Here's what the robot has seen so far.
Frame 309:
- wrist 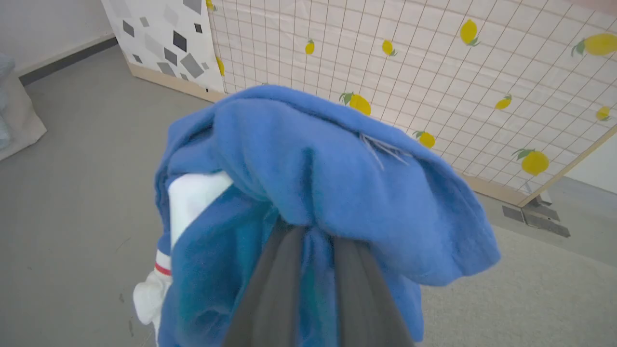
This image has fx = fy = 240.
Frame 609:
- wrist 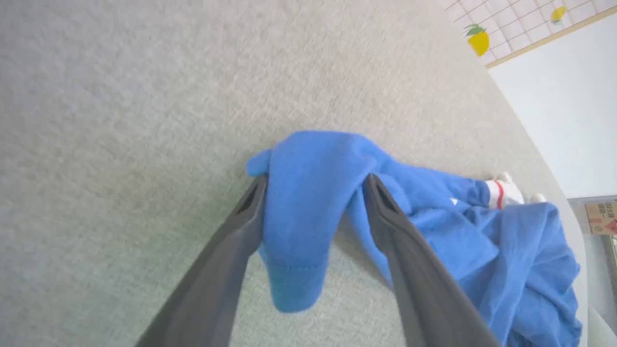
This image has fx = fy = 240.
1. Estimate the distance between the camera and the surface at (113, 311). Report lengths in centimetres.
10.5 centimeters
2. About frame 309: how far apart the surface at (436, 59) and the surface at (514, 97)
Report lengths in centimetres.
23.9 centimeters
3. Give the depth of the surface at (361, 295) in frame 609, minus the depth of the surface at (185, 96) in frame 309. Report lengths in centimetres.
-93.9 centimeters
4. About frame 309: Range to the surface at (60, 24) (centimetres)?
108.5 centimeters
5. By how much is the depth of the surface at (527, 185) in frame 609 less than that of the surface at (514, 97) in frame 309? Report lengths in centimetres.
29.7 centimeters
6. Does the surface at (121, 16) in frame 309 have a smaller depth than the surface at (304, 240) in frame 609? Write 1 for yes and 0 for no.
0
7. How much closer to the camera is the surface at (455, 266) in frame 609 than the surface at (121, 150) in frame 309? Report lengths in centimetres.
71.0 centimeters
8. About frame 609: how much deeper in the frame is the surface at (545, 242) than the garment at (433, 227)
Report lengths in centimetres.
3.4 centimeters
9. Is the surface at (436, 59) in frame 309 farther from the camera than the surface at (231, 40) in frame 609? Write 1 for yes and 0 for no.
1
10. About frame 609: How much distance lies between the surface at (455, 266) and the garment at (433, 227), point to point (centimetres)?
3.0 centimeters
